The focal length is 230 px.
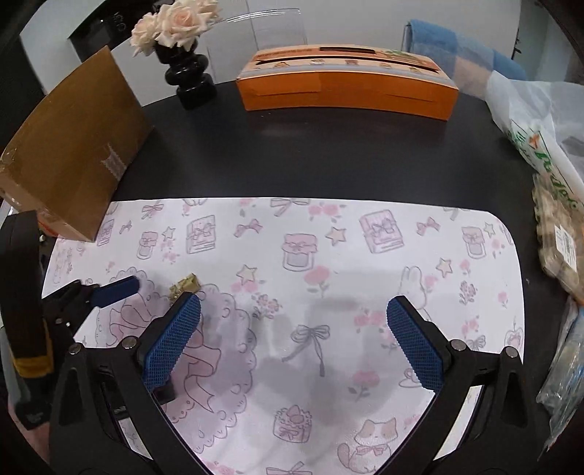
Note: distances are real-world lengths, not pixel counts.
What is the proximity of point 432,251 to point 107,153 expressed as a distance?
470 millimetres

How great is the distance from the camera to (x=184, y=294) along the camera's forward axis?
0.100 meters

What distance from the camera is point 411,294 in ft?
0.563

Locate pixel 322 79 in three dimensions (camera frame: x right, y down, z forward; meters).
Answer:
(0.042, -0.211, 0.261)

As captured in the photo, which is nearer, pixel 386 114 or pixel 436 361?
pixel 436 361

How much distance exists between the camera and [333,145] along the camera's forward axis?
262mm

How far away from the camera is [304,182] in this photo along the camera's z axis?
9.48 inches

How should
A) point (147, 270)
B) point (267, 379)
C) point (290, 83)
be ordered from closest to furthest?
1. point (267, 379)
2. point (147, 270)
3. point (290, 83)

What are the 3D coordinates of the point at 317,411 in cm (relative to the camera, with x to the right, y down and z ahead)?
(2.0, 14.6, 13.8)

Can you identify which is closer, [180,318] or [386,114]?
[180,318]

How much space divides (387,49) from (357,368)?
1.544ft

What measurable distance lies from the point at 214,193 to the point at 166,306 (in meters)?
0.139

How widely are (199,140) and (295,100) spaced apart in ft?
0.526

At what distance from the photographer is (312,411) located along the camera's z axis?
13.8 centimetres

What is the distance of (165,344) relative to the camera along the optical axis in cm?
7.1

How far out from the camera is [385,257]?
0.191 meters

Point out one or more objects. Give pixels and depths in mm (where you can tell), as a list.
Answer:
- clip (185, 284): 193 mm
- dark worktop (327, 153): 257 mm
- orange box (347, 86): 264 mm
- cardboard box (72, 147)

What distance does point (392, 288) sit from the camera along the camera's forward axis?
17.7cm
